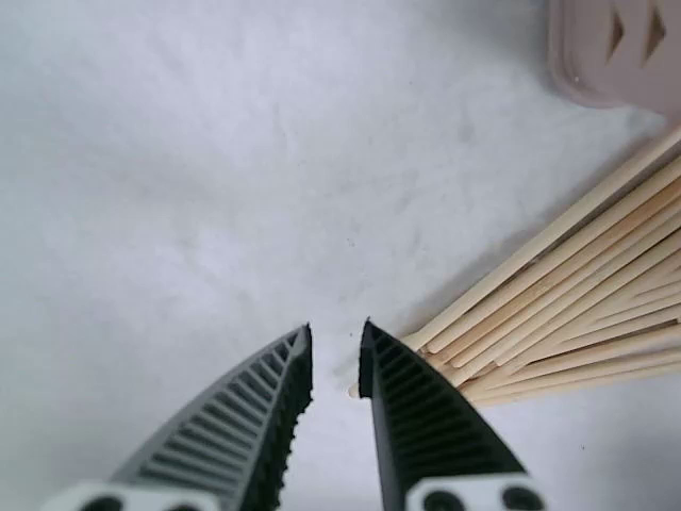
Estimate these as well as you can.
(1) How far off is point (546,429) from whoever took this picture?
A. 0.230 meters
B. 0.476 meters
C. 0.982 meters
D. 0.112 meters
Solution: A
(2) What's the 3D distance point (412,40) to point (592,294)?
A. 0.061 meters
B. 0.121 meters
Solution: B
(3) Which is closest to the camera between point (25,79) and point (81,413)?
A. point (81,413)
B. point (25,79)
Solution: B
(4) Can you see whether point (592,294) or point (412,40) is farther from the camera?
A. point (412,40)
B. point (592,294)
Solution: B
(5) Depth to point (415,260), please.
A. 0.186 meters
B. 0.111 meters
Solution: A
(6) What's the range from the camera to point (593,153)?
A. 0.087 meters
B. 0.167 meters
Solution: B
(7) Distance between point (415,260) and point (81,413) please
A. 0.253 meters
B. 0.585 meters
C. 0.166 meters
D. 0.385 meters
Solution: C
